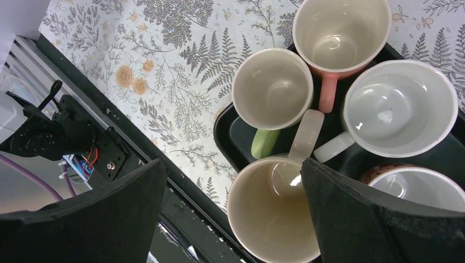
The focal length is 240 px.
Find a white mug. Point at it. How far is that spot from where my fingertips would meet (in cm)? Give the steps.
Where the fingertips would meet: at (233, 163), depth: about 14.9 cm
White mug: at (401, 109), depth: about 27.6 cm
Forward = object depth - fingertip depth = 27.6 - 14.9 = 12.7 cm
Right of the fingertips: about 19.6 cm
Down from the fingertips: about -4.8 cm
Straight-line distance = sqrt(forward^2 + right^2 + down^2) = sqrt(12.7^2 + 19.6^2 + (-4.8)^2) = 23.8 cm
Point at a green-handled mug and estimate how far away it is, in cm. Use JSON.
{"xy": [272, 93], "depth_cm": 32.8}
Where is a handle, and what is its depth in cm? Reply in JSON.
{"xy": [265, 138], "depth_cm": 25.2}
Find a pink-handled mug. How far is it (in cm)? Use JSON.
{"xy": [341, 27], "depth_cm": 28.1}
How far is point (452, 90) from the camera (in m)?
0.195
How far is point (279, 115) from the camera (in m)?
0.324
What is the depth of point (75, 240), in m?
0.066
